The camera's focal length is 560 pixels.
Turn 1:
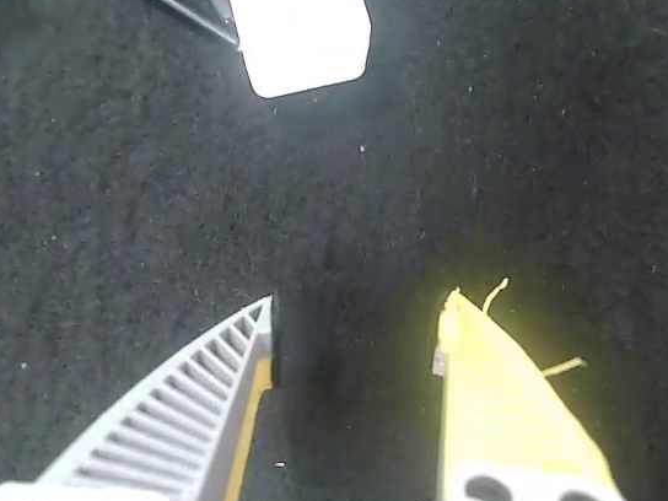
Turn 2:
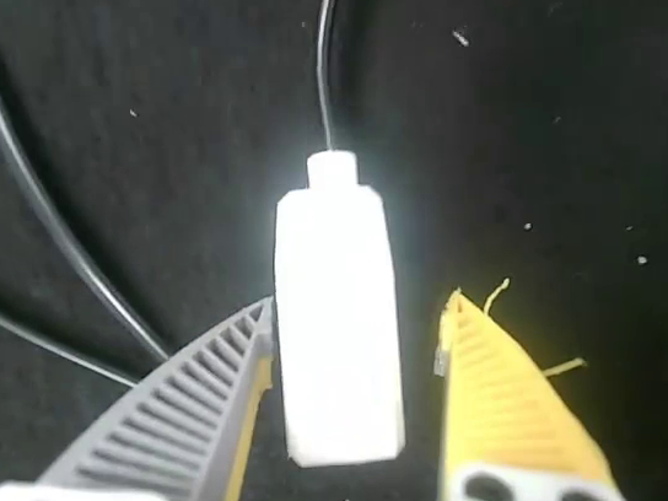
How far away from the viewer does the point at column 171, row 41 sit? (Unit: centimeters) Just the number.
11.3
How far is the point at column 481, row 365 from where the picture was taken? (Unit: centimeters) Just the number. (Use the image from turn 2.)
10.2
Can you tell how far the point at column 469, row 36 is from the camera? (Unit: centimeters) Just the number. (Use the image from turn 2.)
11.4
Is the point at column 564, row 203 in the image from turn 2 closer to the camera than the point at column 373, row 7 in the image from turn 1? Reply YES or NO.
YES
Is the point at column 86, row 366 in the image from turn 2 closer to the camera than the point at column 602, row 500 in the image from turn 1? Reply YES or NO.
NO
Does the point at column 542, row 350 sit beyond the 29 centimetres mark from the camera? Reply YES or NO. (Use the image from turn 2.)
NO
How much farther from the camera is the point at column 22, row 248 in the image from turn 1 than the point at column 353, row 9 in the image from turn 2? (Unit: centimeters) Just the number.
2.9
